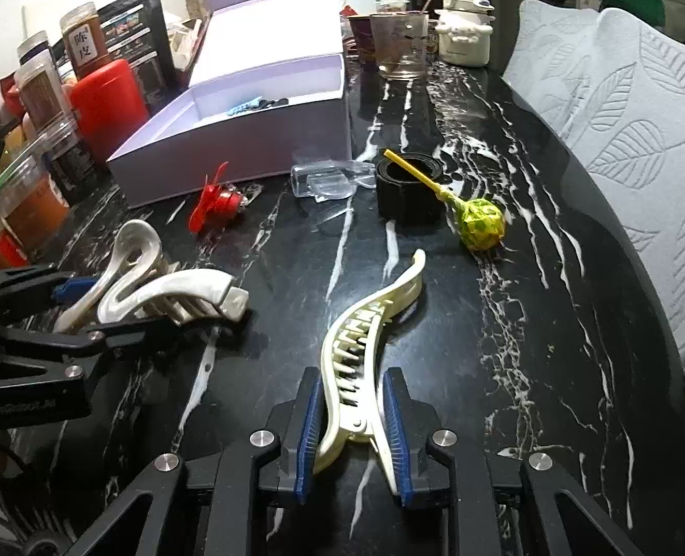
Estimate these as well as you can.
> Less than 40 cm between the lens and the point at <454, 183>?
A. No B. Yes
B
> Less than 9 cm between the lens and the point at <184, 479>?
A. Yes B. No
A
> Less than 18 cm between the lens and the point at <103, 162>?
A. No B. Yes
A
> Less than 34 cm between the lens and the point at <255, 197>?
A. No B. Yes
B
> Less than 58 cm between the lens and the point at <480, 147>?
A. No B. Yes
B
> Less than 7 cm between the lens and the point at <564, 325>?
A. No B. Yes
A
